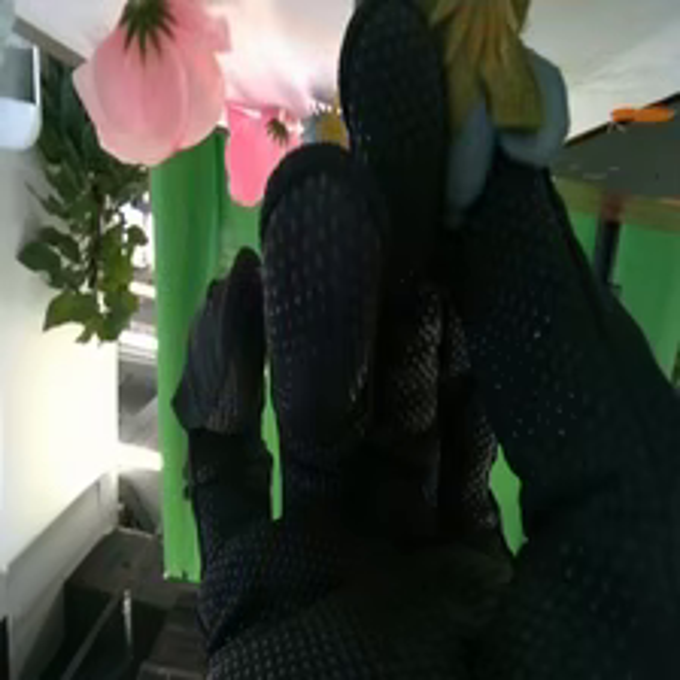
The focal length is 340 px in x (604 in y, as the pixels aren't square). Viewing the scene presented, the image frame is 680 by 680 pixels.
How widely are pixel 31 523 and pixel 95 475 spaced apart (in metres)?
0.55

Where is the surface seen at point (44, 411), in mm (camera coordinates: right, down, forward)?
(-2187, 305, 2483)

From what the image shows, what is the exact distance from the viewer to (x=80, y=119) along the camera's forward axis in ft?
7.57

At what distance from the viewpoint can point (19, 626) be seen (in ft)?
7.80

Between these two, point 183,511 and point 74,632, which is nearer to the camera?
point 183,511

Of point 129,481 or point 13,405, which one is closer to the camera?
point 13,405

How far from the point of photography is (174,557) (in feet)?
4.70

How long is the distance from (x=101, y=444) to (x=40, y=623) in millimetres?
837

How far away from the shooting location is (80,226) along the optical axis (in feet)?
7.86

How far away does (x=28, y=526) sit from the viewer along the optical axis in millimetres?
2428

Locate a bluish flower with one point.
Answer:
[538, 113]

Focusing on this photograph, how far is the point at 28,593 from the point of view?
7.981ft

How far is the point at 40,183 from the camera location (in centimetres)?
232.5

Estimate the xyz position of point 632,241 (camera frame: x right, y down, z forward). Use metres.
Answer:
(0.940, -0.175, 1.102)

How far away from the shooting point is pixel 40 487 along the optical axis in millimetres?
2492

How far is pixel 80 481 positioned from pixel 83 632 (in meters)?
0.68

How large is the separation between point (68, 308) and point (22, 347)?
11.29 inches

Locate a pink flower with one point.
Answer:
(153, 83)
